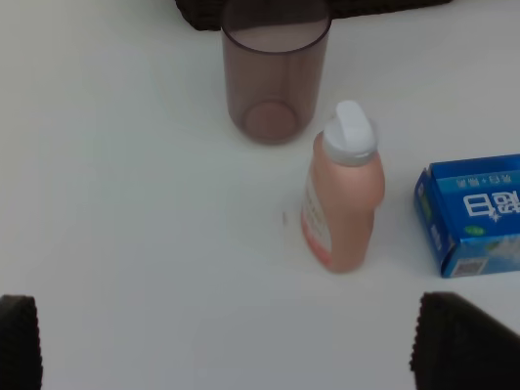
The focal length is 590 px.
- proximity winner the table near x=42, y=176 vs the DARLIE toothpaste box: the DARLIE toothpaste box
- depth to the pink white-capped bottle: 31.9 centimeters
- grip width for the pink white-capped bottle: 4.6 centimeters
